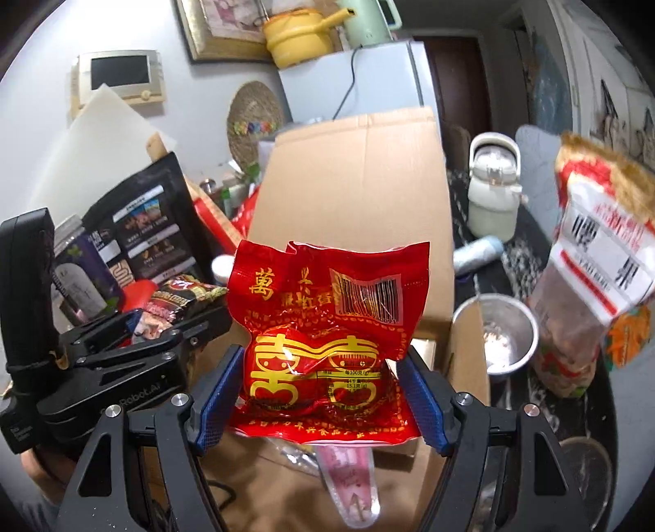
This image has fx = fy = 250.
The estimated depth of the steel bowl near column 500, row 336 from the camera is 0.24 meters.
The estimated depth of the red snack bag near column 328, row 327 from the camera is 0.10 meters.
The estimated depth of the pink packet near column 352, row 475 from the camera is 0.15 meters.
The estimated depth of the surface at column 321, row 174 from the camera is 0.27 meters.
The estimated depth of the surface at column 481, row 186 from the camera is 0.33 meters.
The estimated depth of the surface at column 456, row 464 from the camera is 0.04 meters.
